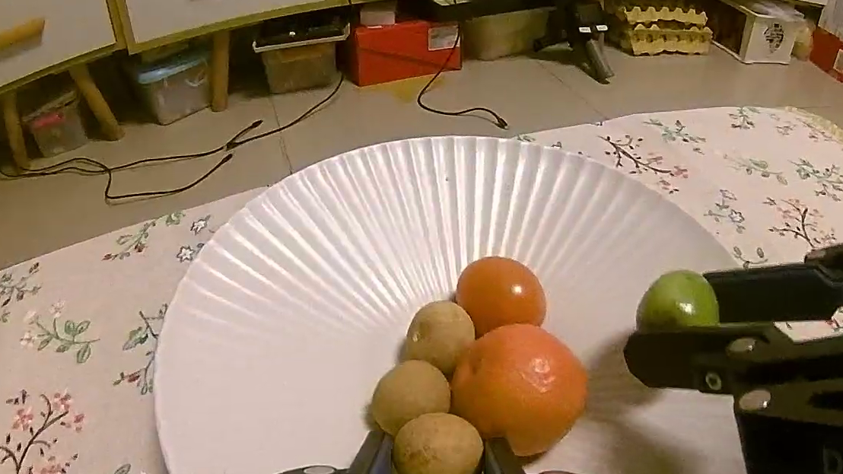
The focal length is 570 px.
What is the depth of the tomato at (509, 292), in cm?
21.0
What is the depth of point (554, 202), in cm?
23.8
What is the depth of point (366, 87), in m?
1.06
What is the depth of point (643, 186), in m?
0.23
